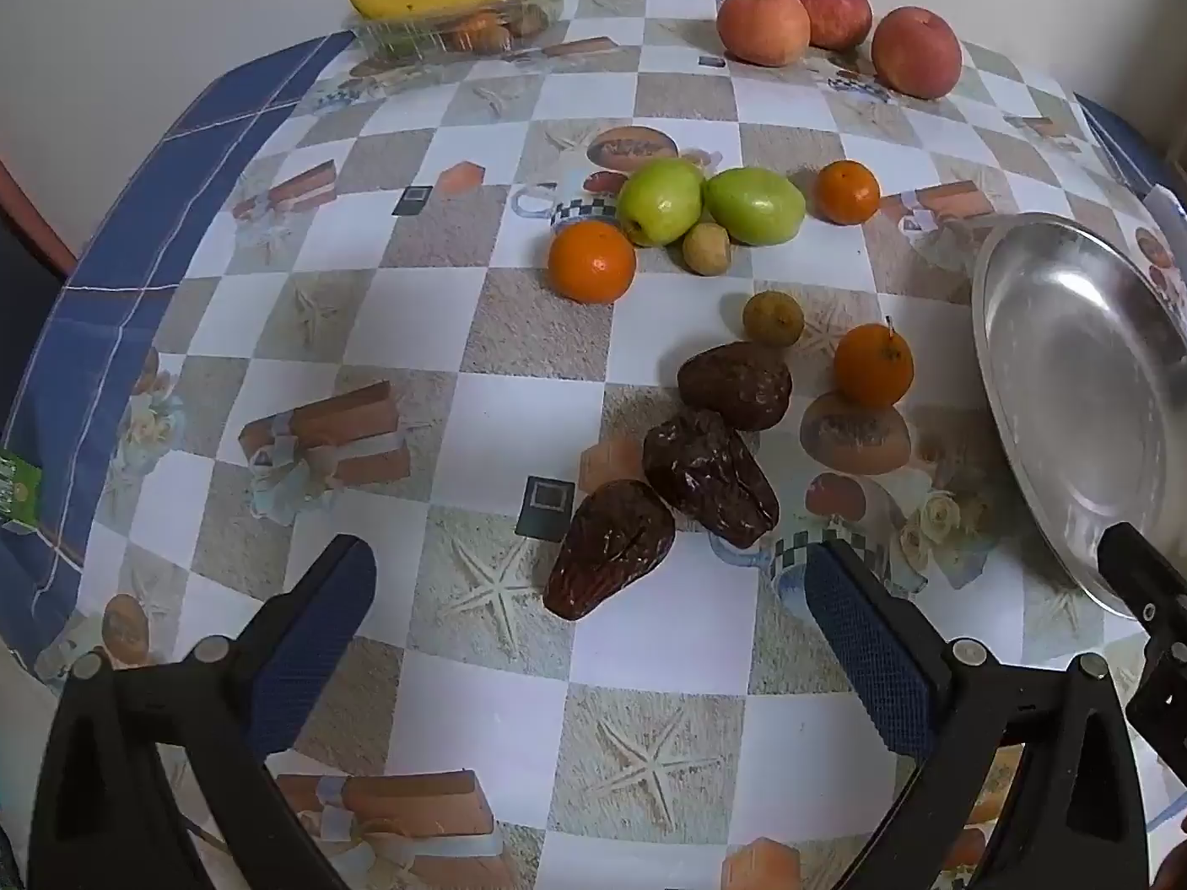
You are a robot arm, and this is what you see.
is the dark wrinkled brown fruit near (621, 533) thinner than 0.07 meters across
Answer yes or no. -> yes
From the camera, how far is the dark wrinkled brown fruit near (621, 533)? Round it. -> about 0.17 meters
